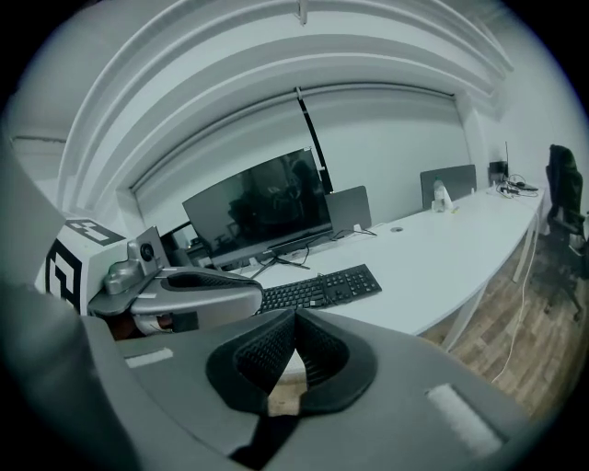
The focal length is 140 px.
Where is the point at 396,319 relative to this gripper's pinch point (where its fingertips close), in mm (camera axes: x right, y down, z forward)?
(246, 139, 150)

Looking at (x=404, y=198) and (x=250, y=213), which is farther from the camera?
(x=404, y=198)

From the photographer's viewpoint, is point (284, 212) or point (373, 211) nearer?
point (284, 212)

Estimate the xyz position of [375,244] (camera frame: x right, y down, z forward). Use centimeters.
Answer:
(37.8, 2.9, 60.1)

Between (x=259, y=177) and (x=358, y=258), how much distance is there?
0.52m

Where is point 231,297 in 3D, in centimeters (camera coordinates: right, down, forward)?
(-4.9, 4.6, 9.8)

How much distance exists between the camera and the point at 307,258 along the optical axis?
0.69 metres

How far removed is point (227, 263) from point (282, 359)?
0.67 metres

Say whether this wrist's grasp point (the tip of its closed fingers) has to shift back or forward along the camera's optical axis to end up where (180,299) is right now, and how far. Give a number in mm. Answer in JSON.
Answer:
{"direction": "back", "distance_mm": 28}

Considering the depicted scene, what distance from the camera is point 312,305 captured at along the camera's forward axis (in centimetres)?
37.0

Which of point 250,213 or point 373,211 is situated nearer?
point 250,213

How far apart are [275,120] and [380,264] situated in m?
1.08

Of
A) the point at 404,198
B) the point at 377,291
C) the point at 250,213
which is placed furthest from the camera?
the point at 404,198

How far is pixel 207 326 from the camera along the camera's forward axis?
0.274 feet

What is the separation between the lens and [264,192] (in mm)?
545

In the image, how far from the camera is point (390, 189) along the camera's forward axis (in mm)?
932

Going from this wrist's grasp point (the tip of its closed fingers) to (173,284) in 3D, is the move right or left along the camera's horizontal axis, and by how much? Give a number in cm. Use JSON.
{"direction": "left", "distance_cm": 10.4}

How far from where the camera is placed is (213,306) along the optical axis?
88mm

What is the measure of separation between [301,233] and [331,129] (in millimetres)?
812

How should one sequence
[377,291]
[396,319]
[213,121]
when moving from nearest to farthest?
[396,319] → [377,291] → [213,121]

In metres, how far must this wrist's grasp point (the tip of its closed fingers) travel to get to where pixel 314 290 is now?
0.35

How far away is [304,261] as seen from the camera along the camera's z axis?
66.7 centimetres

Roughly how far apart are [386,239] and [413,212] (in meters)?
0.73

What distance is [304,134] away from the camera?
2.757 feet

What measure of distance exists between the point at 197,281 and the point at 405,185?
136.3 cm

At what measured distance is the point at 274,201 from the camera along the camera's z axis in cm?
55.8

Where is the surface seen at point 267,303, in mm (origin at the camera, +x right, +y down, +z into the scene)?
(-91, 219, 440)
